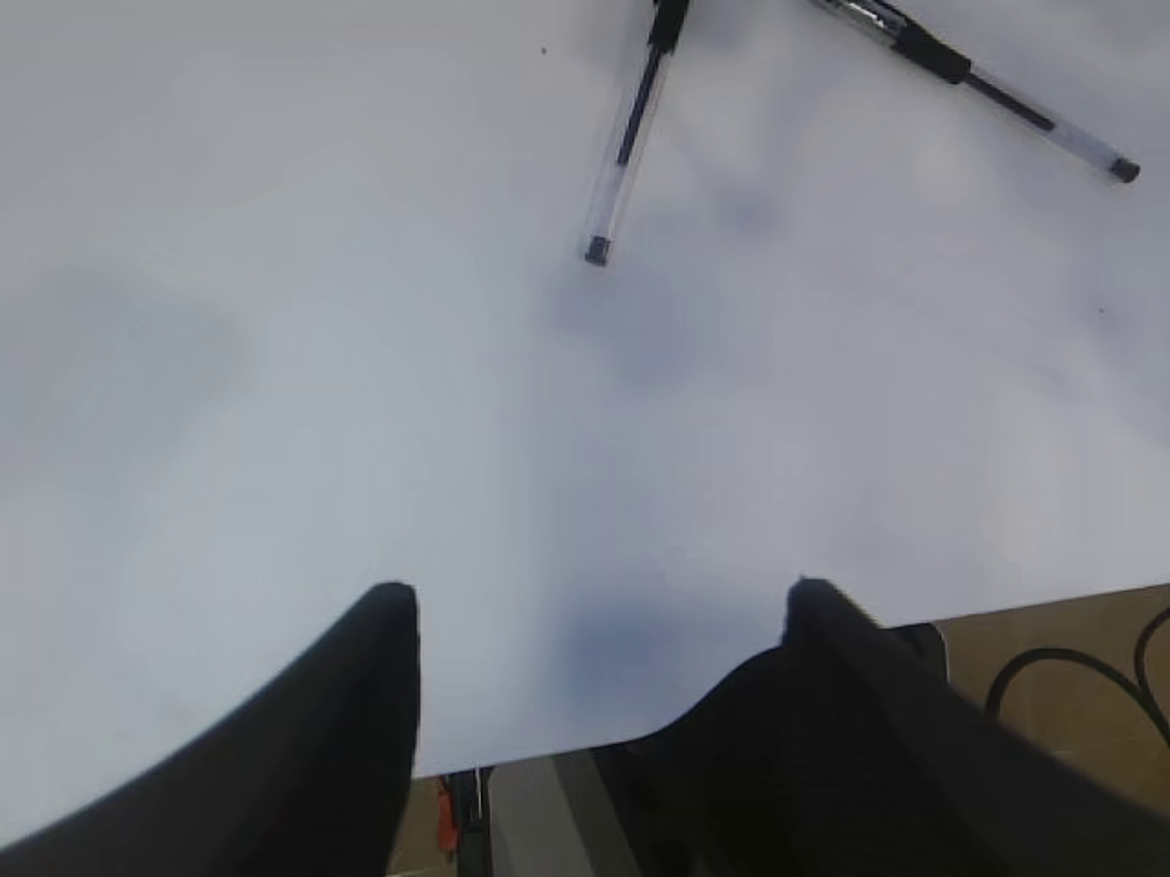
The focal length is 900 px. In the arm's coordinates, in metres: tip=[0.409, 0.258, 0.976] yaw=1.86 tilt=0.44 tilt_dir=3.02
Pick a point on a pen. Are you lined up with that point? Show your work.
Pen: pixel (920, 46)
Spot straight below the gripper: (488, 516)
Gap right in the picture ≈ 0.163 m
Gap up in the picture ≈ 0.179 m
Picture right, in the arm's axes = (cos(yaw), sin(yaw)) = (cos(1.86), sin(1.86)) = (-0.285, 0.958)
Picture up, in the arm's axes = (-sin(yaw), cos(yaw)) = (-0.958, -0.285)
Move = gap right × picture right + gap up × picture up = 0.163 × (-0.285, 0.958) + 0.179 × (-0.958, -0.285) = (-0.218, 0.105) m
Target = tip + move = (0.409, 0.258) + (-0.218, 0.105) = (0.191, 0.363) m
Length of the move = √((-0.218)² + 0.105²) = 0.242 m
Lined up (within 0.02 m)? 0.242 ≥ 0.02, so no
